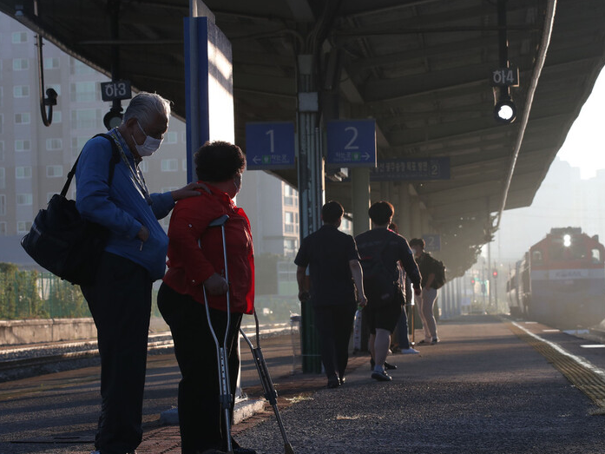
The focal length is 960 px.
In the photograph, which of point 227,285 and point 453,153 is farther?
point 453,153

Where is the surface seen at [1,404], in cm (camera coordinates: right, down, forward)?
(-306, 181, 977)

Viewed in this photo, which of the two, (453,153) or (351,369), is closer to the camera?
(351,369)

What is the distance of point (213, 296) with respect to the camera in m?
5.03

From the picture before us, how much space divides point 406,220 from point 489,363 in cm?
1692

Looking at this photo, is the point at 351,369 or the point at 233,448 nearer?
the point at 233,448

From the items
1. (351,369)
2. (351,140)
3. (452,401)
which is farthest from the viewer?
(351,140)

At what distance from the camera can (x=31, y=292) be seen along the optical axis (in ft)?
129

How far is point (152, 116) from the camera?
16.0ft

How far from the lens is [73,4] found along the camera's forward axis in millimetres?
14858

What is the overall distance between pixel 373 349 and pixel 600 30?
31.9 feet

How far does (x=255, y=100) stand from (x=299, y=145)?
7.79 m

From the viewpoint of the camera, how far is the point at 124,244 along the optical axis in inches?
182

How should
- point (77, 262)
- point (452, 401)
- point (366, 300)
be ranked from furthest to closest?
point (366, 300)
point (452, 401)
point (77, 262)

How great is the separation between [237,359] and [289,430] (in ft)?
3.10

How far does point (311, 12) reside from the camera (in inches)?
507

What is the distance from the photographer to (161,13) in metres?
15.3

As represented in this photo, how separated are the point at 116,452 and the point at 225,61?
13.8ft

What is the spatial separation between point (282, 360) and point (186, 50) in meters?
9.75

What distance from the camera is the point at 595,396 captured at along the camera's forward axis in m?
7.88

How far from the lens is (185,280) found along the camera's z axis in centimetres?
502

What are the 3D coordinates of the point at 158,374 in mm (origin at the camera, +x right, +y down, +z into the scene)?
(-2025, 2075, 13470)

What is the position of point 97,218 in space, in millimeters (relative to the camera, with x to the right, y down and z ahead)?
(-953, -40, 4478)
